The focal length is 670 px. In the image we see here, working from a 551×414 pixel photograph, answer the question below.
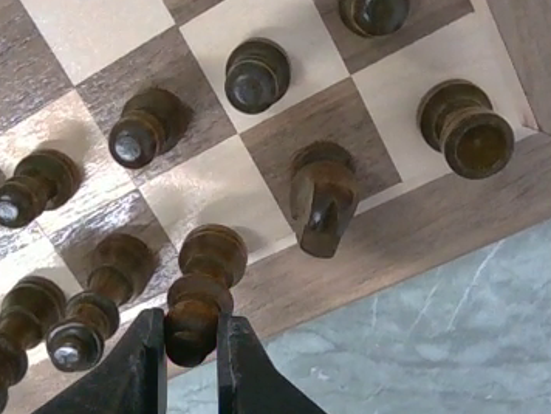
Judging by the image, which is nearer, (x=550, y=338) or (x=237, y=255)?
(x=237, y=255)

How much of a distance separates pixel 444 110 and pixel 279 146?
41 mm

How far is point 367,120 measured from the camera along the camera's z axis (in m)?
0.167

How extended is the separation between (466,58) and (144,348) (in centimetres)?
10.0

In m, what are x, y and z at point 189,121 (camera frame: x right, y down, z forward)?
(-0.022, -0.021, 0.169)

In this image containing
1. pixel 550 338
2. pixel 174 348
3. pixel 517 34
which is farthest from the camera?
pixel 550 338

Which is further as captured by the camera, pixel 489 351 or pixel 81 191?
pixel 489 351

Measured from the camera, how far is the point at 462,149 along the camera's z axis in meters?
0.137

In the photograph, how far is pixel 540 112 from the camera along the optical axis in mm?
164

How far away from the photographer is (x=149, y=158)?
0.484ft

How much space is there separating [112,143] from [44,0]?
44 mm

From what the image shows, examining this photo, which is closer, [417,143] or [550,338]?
[417,143]

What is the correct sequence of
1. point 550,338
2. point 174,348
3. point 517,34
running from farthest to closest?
point 550,338 > point 517,34 > point 174,348

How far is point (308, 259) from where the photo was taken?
0.591 feet

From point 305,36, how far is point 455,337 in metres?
0.108

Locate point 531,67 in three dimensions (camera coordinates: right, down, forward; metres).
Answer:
(0.059, -0.032, 0.161)

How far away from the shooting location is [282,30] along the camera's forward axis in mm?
161

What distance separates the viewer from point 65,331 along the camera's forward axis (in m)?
0.141

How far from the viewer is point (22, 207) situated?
0.507 feet

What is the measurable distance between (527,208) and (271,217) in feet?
0.210

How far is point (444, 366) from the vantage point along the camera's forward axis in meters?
0.218

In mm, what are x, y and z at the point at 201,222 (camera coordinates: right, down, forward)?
(-20, 4, 178)

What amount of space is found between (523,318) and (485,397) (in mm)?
31
